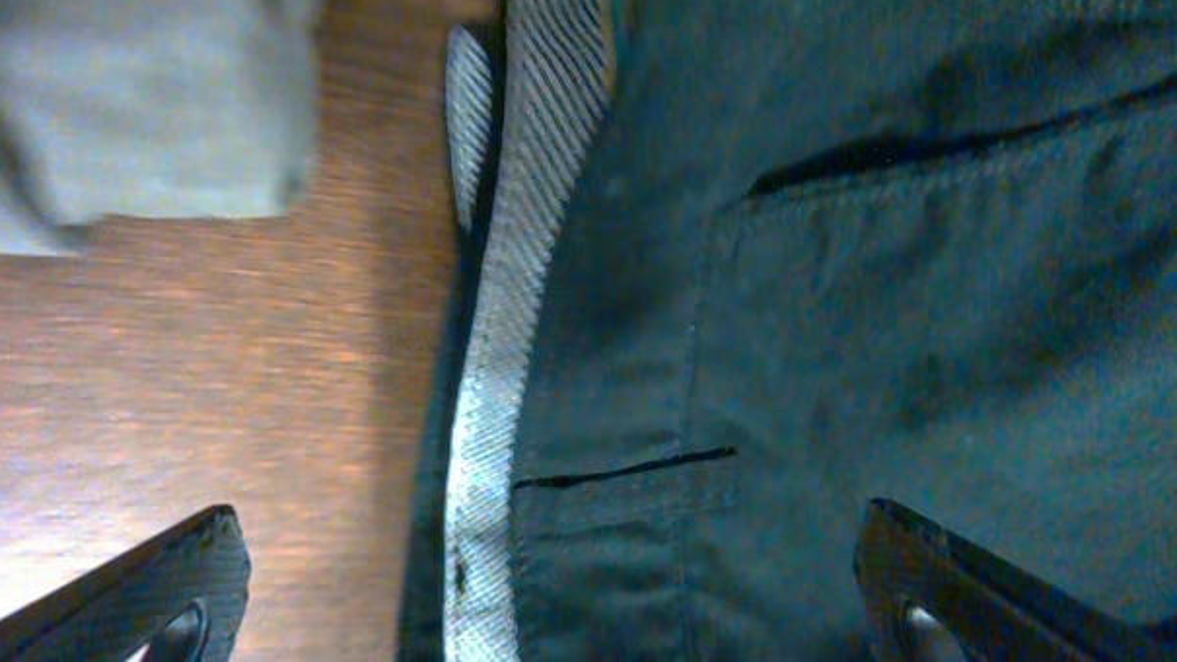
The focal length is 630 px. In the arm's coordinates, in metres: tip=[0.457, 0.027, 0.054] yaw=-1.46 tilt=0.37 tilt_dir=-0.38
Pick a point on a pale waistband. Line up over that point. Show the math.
Pale waistband: pixel (524, 312)
Where the gripper would land: (509, 423)
Offset right in the image ≈ 0.004 m
Offset up in the image ≈ 0.027 m
Image right, in the arm's axes = (cos(yaw), sin(yaw)) = (cos(-1.46), sin(-1.46)) = (0.111, -0.994)
Image up, in the arm's axes = (-sin(yaw), cos(yaw)) = (0.994, 0.111)
Move = offset right × image right + offset up × image up = 0.004 × (0.111, -0.994) + 0.027 × (0.994, 0.111) = (0.027, -0.001) m
New position = tip + move = (0.457, 0.027) + (0.027, -0.001) = (0.484, 0.026) m
Length of the move = √(0.027² + (-0.001)²) = 0.027 m
Already lined up (within 0.02 m)? 0.027 ≥ 0.02, so no
